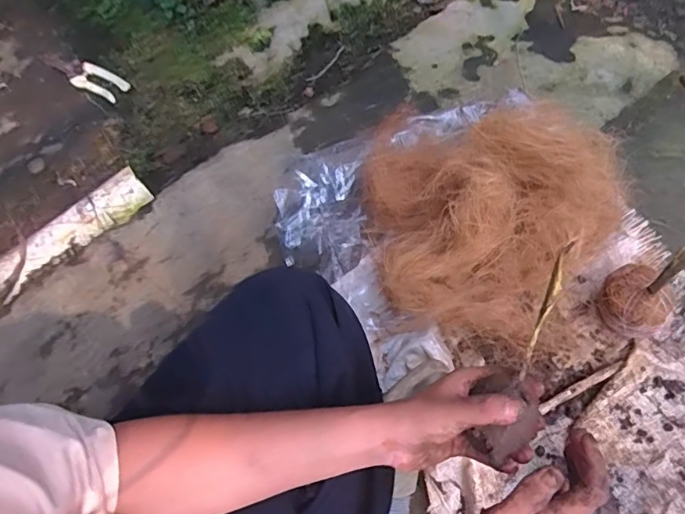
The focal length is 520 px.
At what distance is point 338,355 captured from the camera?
497mm

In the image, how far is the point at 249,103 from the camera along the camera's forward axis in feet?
3.36

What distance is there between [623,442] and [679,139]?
19.39 inches

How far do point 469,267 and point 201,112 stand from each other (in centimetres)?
61.4

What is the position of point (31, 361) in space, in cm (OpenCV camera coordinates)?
(-42.7, 14.7, 76.5)

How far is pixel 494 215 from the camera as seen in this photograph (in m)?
0.63

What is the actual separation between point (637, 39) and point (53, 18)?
3.415ft

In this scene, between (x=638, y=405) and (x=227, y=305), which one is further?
(x=638, y=405)

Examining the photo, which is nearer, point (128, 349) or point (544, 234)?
point (544, 234)

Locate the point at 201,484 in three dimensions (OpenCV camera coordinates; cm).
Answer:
(-10.3, 17.0, 39.0)

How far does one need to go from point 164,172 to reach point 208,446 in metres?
0.70

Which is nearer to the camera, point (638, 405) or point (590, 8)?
point (638, 405)

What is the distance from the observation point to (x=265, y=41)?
38.89 inches

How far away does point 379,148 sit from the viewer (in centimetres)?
78.3

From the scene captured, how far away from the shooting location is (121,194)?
0.89 m

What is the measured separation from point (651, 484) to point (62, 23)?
1.20 meters

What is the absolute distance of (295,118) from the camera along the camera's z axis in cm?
90.2

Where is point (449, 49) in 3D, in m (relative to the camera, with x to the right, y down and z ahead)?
(0.190, -0.361, 0.920)

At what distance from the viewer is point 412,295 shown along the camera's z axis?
0.64 metres

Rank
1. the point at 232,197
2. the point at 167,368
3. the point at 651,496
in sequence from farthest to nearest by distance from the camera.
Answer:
the point at 232,197 → the point at 651,496 → the point at 167,368

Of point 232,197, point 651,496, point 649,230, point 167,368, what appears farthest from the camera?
point 232,197

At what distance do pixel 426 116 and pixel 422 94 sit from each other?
0.09 metres

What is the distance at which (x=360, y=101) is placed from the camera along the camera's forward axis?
899 mm
